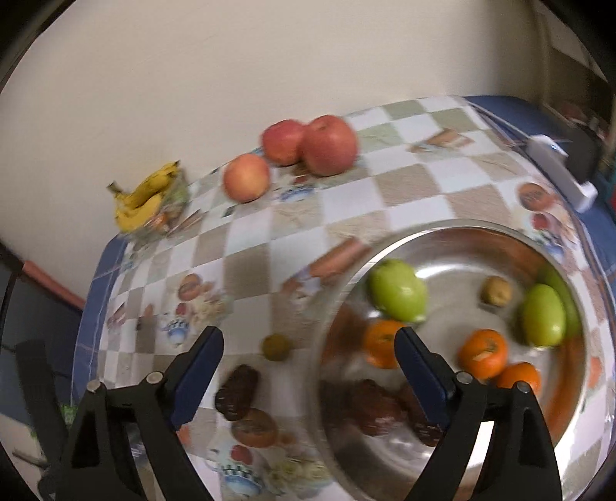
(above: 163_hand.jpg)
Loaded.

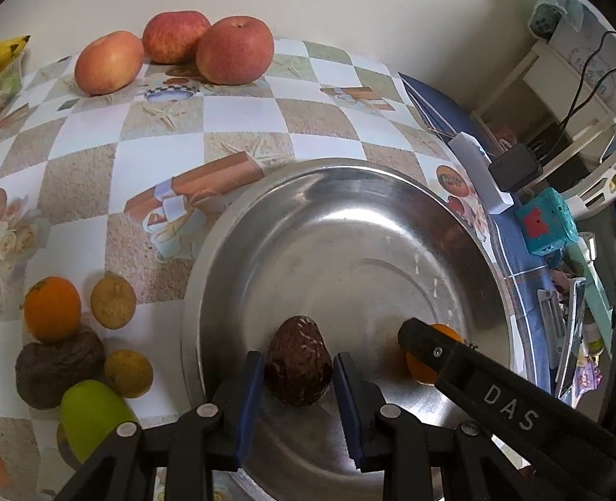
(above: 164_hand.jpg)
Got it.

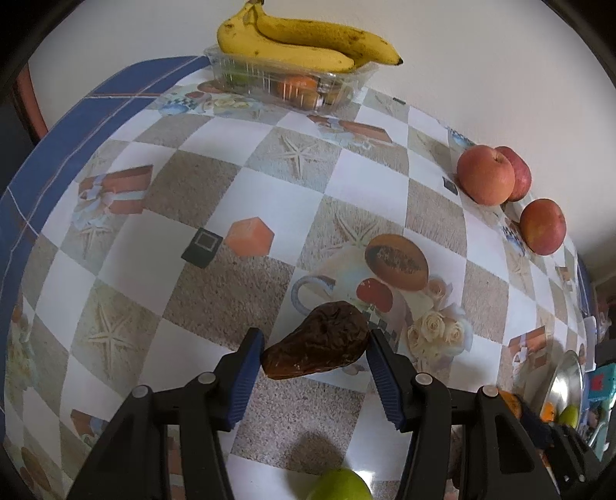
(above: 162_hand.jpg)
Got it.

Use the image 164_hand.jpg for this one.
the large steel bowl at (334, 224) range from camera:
19 cm
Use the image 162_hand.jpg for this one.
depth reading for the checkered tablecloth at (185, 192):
15 cm
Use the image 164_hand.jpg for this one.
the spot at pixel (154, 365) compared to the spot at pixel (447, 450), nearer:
the spot at pixel (447, 450)
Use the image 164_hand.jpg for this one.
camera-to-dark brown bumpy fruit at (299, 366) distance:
12 cm
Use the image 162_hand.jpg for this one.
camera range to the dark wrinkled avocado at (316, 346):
10 cm
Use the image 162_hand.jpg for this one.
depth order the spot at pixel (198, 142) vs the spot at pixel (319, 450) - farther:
the spot at pixel (198, 142)
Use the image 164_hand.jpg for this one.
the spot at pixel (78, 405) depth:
7 cm
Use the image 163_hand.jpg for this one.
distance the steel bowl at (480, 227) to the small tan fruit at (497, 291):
5 cm
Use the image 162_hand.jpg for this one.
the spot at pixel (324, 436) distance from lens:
11 cm
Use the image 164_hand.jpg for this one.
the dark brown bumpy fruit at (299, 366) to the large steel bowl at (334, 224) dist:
10 cm
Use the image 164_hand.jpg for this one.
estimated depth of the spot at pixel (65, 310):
9 cm
